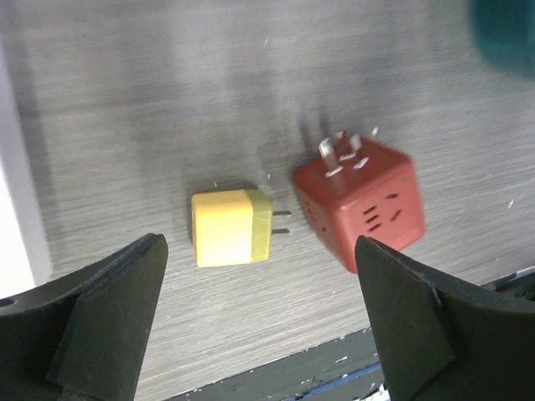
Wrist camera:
Passing an item from the spot of the red cube socket at pixel column 359, row 205 to the spot of the yellow plug at pixel column 230, row 227, which image direction does it move: left or right? Answer in JSON. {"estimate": "left"}
Scanning the image like a line of Arabic text, which would you come to first, the yellow plug at pixel column 230, row 227 or the red cube socket at pixel column 359, row 205? Answer in JSON. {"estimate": "the red cube socket"}
